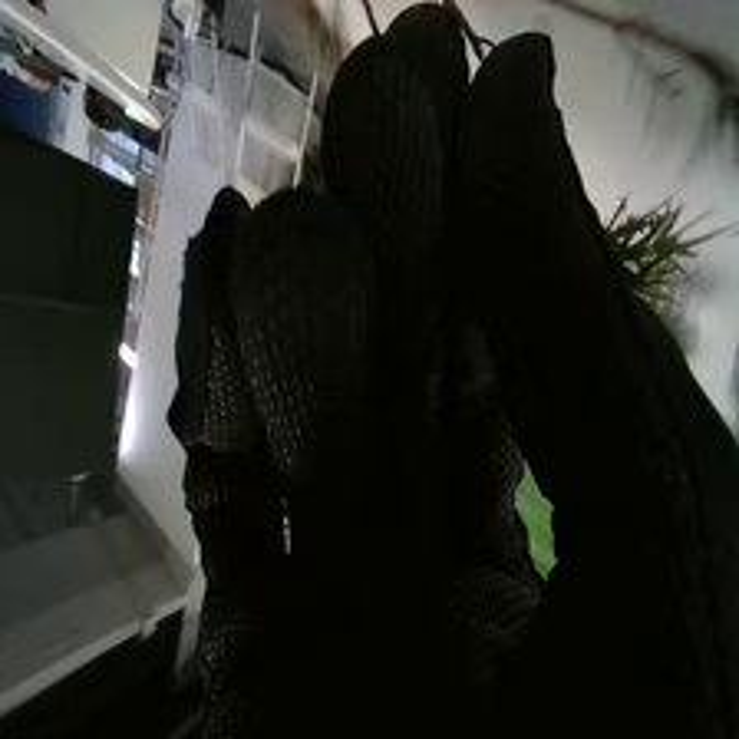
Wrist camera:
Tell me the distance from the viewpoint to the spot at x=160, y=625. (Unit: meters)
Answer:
around 2.86 m
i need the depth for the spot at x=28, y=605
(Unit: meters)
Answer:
around 2.46 m
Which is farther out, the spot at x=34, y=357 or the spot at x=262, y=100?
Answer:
the spot at x=262, y=100
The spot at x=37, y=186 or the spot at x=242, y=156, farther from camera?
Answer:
the spot at x=242, y=156
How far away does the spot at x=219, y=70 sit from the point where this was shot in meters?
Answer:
around 2.85 m
